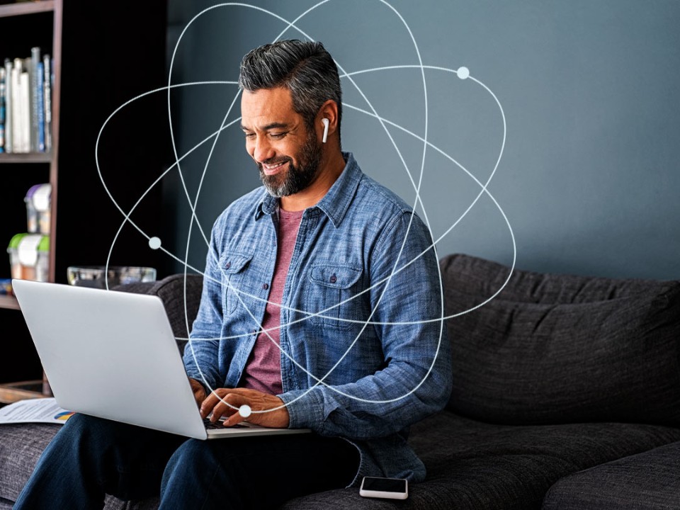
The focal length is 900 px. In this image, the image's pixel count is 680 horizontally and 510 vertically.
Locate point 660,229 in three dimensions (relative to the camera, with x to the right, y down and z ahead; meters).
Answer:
(0.95, -0.07, 2.65)

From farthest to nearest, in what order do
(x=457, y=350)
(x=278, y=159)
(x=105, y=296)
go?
(x=457, y=350), (x=278, y=159), (x=105, y=296)

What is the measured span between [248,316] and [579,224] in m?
1.30

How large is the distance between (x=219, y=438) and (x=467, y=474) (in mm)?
543

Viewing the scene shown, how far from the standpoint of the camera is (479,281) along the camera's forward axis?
2.63 meters

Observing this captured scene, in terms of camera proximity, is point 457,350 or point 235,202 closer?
point 235,202

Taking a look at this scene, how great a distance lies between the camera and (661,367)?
87.4 inches

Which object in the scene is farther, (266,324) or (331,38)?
(331,38)

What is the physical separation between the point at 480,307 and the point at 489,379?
0.22m

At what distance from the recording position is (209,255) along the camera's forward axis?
2102mm

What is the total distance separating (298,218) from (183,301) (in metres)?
0.72

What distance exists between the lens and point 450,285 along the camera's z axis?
104 inches

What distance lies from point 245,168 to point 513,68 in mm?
1118

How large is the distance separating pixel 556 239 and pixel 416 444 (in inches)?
37.5

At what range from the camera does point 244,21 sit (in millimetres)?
3457

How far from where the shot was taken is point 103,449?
1677 mm

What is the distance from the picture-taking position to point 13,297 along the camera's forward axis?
3373 millimetres

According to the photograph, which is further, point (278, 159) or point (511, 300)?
point (511, 300)

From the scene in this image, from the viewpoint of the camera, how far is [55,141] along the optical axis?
320cm

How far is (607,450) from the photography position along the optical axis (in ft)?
6.76

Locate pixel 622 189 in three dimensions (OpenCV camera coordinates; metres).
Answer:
(0.86, -0.20, 2.70)

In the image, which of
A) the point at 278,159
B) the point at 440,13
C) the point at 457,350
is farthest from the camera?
the point at 440,13

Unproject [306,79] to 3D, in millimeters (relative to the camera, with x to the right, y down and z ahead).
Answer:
(-69, -360, 1841)
